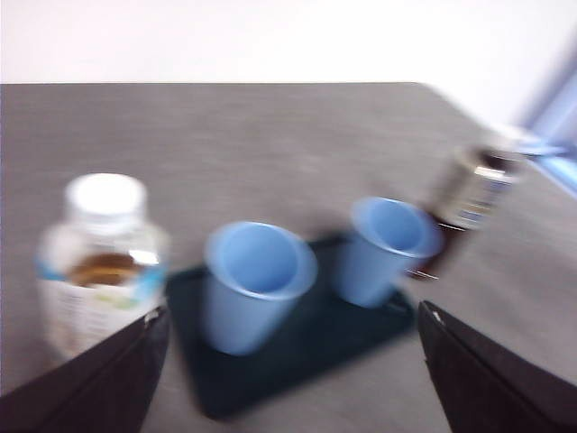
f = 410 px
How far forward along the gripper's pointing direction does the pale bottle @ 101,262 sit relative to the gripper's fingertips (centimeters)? Roughly 8.6 cm ahead of the tips.
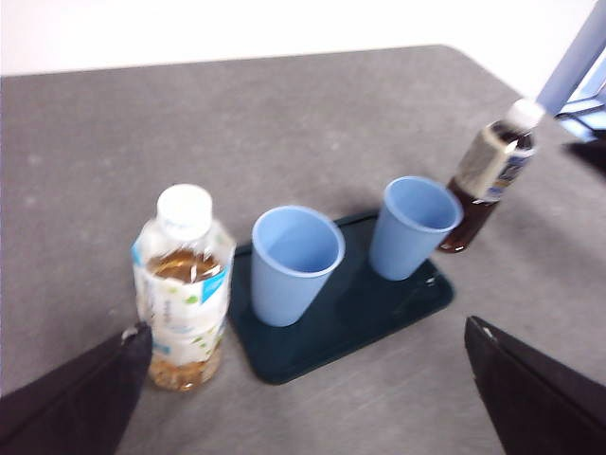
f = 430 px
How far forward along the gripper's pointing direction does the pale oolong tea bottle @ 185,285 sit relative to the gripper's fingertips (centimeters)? Roughly 13.3 cm ahead of the tips.
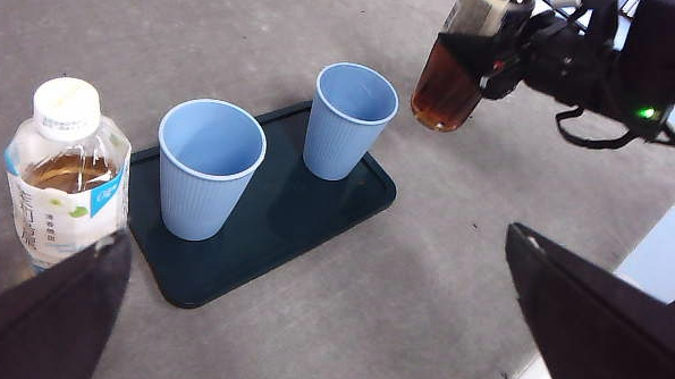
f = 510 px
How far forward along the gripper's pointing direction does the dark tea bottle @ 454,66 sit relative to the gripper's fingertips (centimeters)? Roughly 39.3 cm ahead of the tips.
